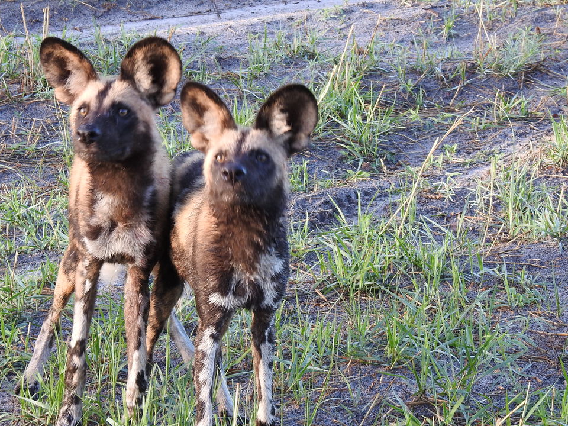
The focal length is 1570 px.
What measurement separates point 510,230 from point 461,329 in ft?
5.72

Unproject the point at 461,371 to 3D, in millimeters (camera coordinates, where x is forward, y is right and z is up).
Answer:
(6627, 746, -666)

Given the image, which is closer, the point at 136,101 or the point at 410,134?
the point at 136,101

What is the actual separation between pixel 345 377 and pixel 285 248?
3.62 ft

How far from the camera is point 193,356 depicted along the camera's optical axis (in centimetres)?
718

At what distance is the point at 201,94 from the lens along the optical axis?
589 cm

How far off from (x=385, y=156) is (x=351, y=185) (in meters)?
0.75

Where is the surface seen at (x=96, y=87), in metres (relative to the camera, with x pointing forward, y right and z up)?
(6.19, -0.74, 0.49)

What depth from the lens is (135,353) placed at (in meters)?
6.25

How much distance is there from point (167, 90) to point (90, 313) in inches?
37.8

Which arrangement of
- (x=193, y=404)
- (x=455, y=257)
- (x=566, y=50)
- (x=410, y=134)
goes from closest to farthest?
1. (x=193, y=404)
2. (x=455, y=257)
3. (x=410, y=134)
4. (x=566, y=50)

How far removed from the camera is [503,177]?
9.83m

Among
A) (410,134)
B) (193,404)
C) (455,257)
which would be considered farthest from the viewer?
(410,134)

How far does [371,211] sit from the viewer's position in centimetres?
949

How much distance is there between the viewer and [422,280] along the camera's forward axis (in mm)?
8151

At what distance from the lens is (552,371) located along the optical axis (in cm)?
701

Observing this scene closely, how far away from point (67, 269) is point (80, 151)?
1.27m

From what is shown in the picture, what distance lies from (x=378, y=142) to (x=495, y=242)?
2.19 metres

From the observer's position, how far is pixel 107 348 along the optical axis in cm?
691

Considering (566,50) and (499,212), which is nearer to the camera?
(499,212)

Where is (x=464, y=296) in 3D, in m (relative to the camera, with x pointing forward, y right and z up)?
(7.74, 0.89, -0.41)

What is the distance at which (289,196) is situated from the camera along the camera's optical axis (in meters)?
6.00
